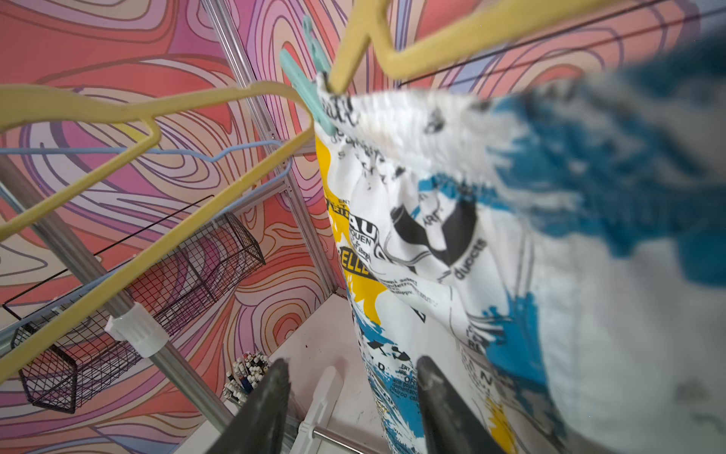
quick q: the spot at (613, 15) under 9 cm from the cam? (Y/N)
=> N
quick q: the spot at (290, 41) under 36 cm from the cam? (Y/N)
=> N
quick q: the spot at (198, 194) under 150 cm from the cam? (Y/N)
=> Y
